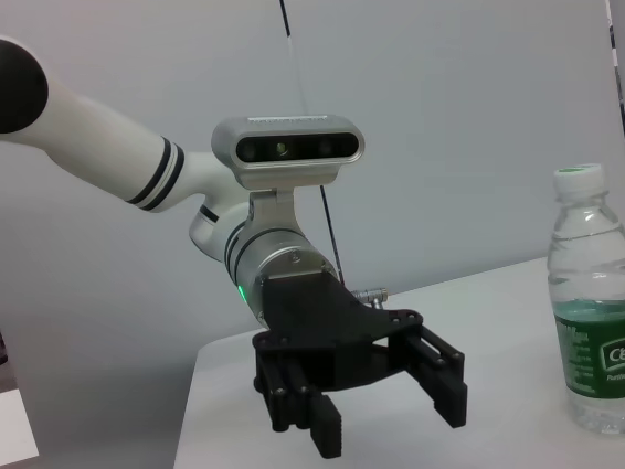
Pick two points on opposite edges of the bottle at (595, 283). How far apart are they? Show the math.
True size ≈ 18.1 cm
Edge pixels: (580, 165), (616, 433)
Size in pixels = sqrt((616 - 580)^2 + (433 - 165)^2) = 270 px
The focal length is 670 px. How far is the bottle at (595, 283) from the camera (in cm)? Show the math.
Depth = focal length * true size / size in pixels = 670 * 18.1 / 270 = 44.9 cm
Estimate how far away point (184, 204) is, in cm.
84.6
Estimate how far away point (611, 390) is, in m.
0.443
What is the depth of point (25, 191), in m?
0.817
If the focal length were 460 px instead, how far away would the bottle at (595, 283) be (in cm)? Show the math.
Depth = focal length * true size / size in pixels = 460 * 18.1 / 270 = 30.8 cm
